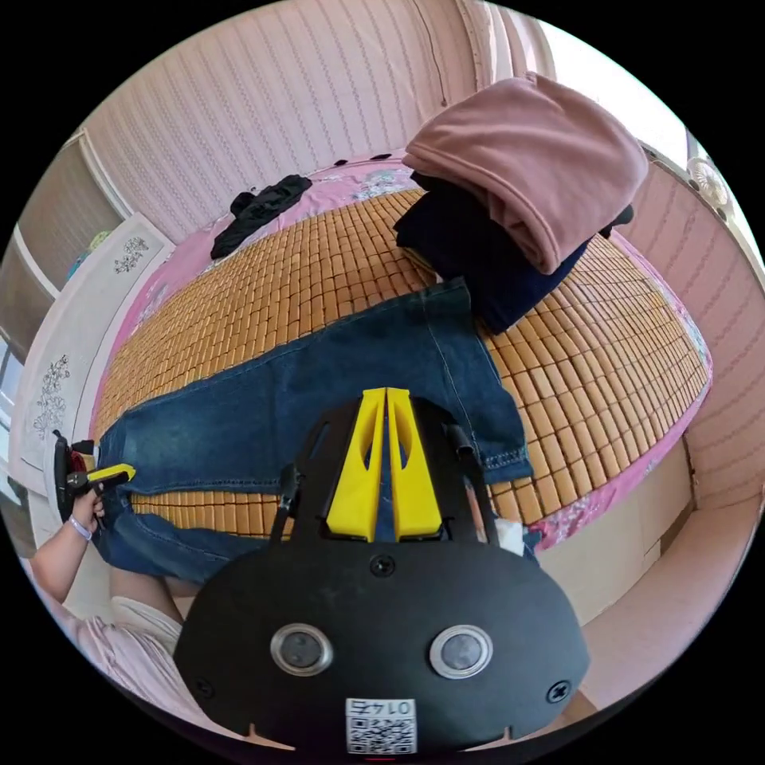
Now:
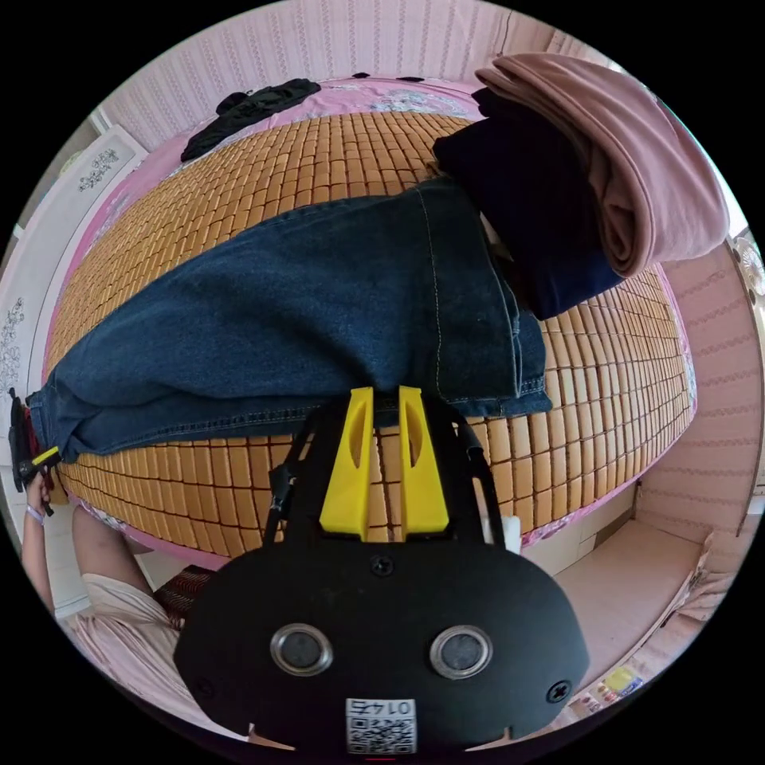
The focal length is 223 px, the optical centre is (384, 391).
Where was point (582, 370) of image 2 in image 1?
[555, 365]
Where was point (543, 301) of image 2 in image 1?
[494, 322]
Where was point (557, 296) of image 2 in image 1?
[503, 315]
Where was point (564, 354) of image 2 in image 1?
[531, 357]
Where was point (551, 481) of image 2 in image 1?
[548, 468]
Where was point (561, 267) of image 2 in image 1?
[499, 290]
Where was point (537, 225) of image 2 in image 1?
[471, 267]
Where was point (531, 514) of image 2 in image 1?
[534, 501]
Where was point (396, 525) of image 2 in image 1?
hidden
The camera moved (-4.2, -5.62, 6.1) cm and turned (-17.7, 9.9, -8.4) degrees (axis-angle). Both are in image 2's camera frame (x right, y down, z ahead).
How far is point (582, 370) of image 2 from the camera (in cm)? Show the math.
Match in image 1: (555, 365)
Lens distortion: too large to triangulate
Depth ≈ 19.9 cm
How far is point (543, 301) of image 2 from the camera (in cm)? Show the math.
Match in image 1: (494, 322)
Lens distortion: too large to triangulate
Depth ≈ 17.6 cm
